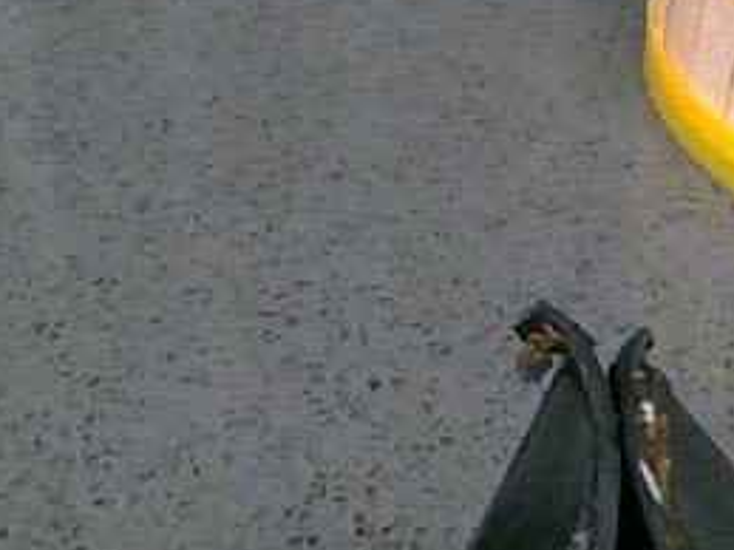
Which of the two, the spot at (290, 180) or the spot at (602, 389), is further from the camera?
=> The spot at (290, 180), I'd say.
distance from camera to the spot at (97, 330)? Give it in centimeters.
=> Roughly 22.9 centimeters.
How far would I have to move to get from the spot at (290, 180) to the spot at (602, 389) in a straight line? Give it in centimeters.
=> I'd say 18.6 centimeters.
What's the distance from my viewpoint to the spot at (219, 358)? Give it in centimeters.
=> I'd say 22.1 centimeters.
